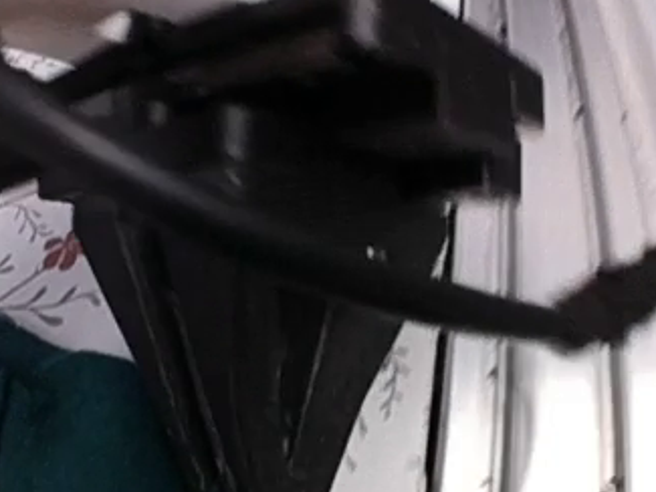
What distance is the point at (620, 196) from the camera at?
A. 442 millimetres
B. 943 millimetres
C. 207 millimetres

C

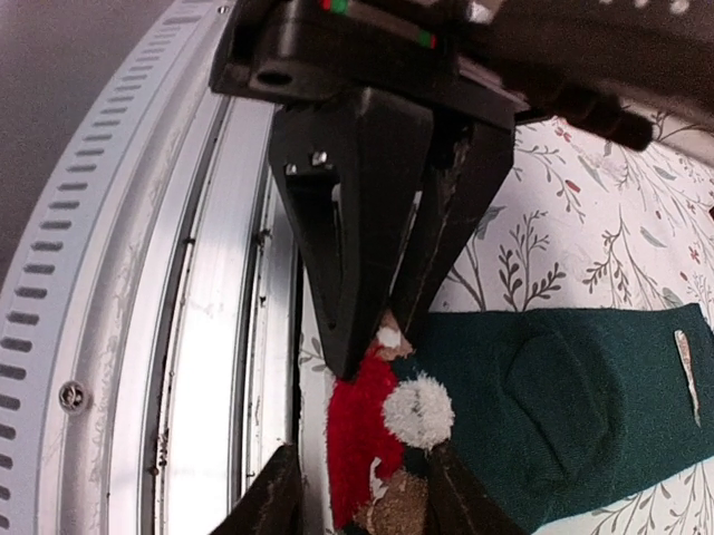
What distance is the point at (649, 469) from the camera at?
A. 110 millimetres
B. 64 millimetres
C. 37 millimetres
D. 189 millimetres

A

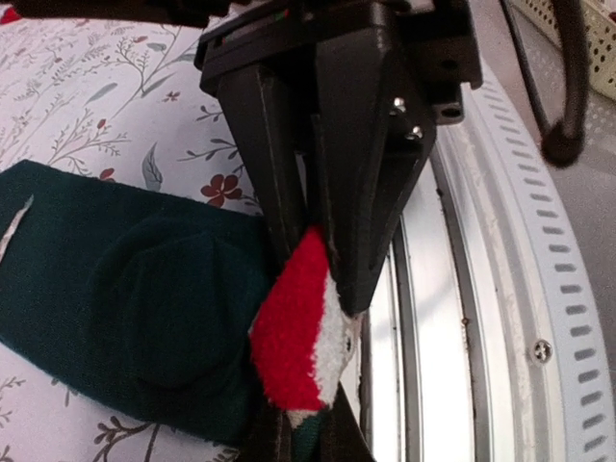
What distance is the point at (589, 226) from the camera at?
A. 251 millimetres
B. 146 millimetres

B

